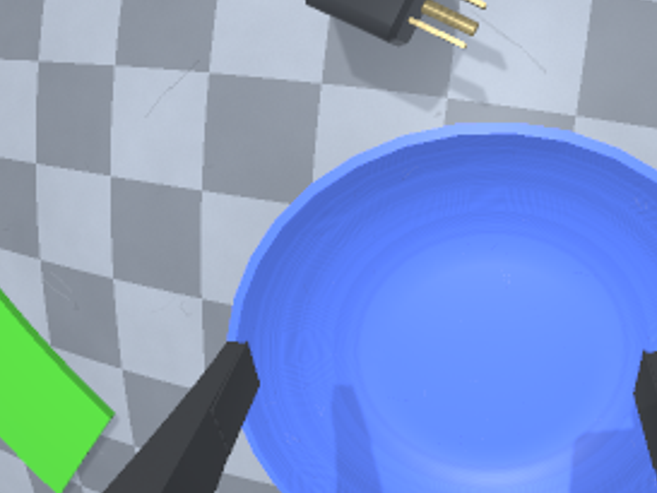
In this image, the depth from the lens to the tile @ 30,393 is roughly 25.9 cm.
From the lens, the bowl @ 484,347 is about 19.2 cm away.
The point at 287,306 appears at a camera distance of 18.9 cm.
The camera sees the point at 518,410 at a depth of 19.6 cm.
